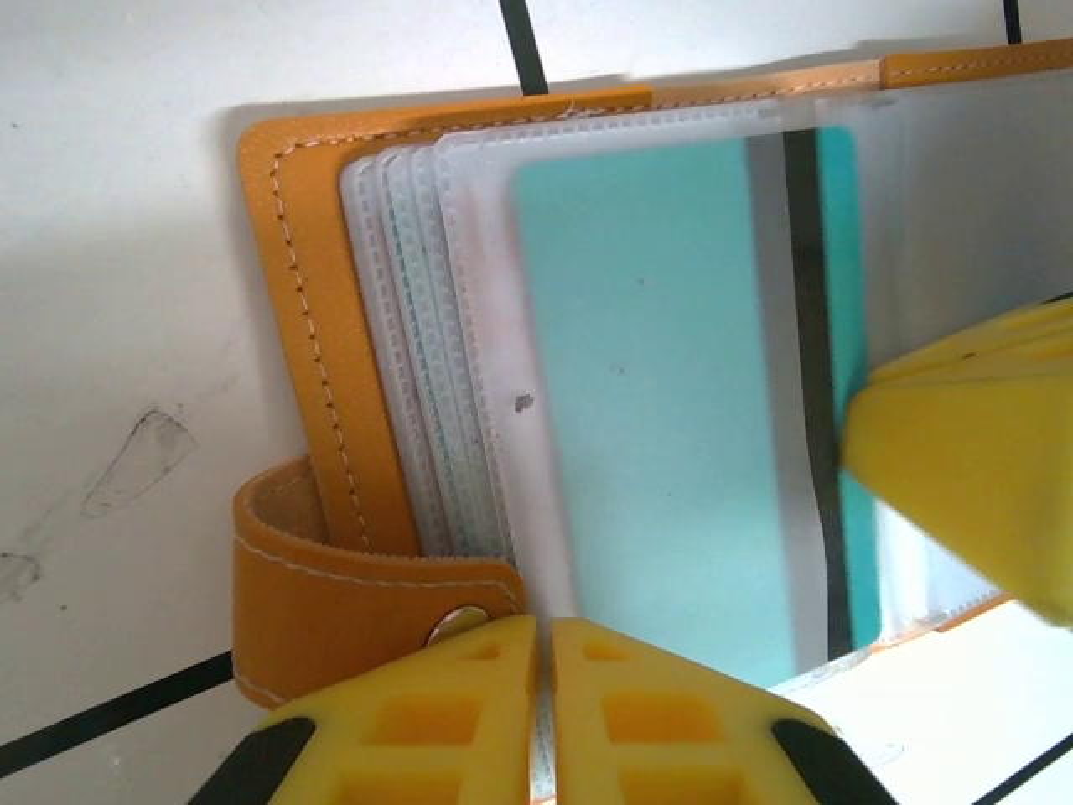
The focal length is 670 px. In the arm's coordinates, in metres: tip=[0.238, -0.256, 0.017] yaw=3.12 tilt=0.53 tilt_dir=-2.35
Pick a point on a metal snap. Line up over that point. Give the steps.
Metal snap: pixel (458, 624)
Where the gripper would land: (519, 622)
Gap right in the image ≈ -0.014 m
Gap up in the image ≈ 0.009 m
Image right, in the arm's axes = (cos(yaw), sin(yaw)) = (cos(3.12), sin(3.12)) = (-1.000, 0.022)
Image up, in the arm's axes = (-sin(yaw), cos(yaw)) = (-0.022, -1.000)
Move = gap right * image right + gap up * image up = -0.014 * (-1.000, 0.022) + 0.009 * (-0.022, -1.000) = (0.014, -0.009) m
Goal = tip + move = (0.238, -0.256) + (0.014, -0.009) = (0.252, -0.265) m
Length of the move = sqrt(0.014^2 + (-0.009)^2) = 0.017 m
Lined up before the move (within 0.02 m)? 0.017 < 0.02, so yes
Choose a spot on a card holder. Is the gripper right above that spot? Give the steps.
Card holder: pixel (311, 336)
Where the gripper would land: (519, 622)
Gap right in the image ≈ -0.030 m
Gap up in the image ≈ 0.044 m
Image right, in the arm's axes = (cos(yaw), sin(yaw)) = (cos(3.12), sin(3.12)) = (-1.000, 0.022)
Image up, in the arm's axes = (-sin(yaw), cos(yaw)) = (-0.022, -1.000)
Move = gap right * image right + gap up * image up = -0.030 * (-1.000, 0.022) + 0.044 * (-0.022, -1.000) = (0.029, -0.045) m
Goal = tip + move = (0.238, -0.256) + (0.029, -0.045) = (0.267, -0.301) m
Length of the move = sqrt(0.029^2 + (-0.045)^2) = 0.054 m
Lined up (within 0.02 m)? 0.054 >= 0.02, so no
